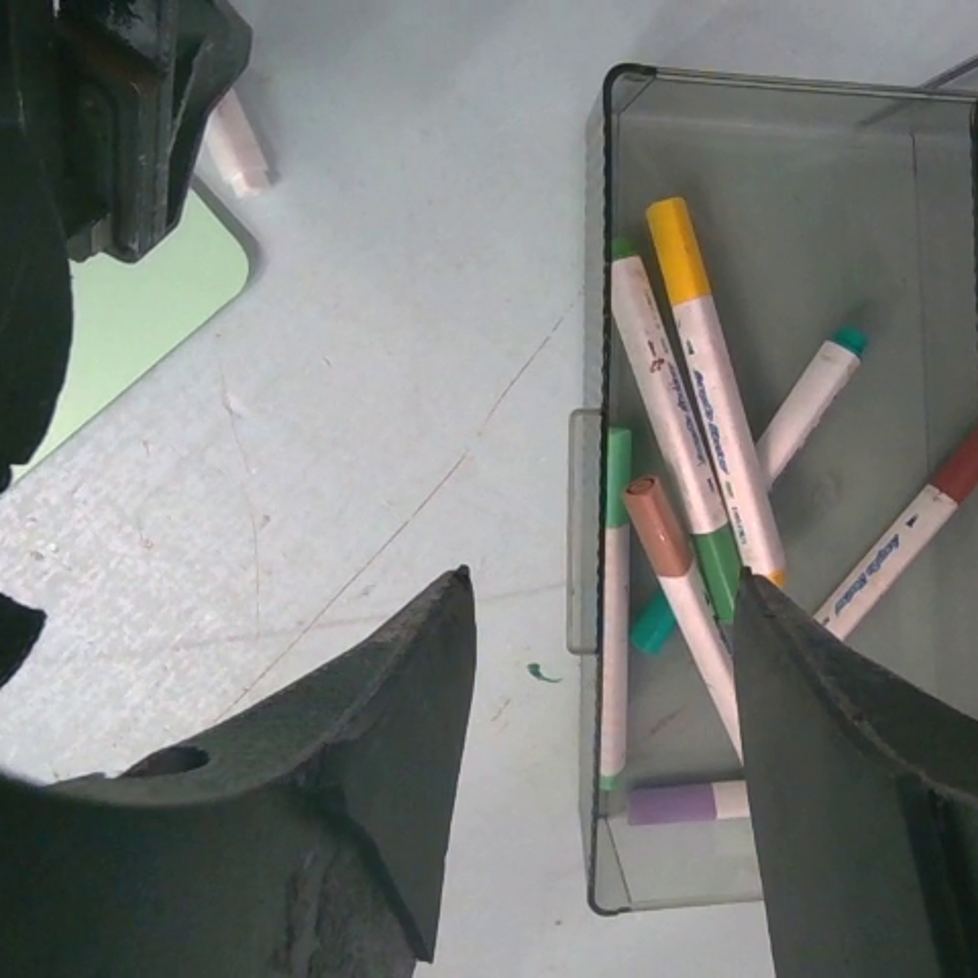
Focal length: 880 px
moving the gripper 0.34 m forward: do the fingertips end up short of the yellow cap located at 667,214?
Options: No | Yes
No
Centring the yellow cap located at 667,214 horizontally in the frame: does it need to travel right or left?
Options: left | right
left
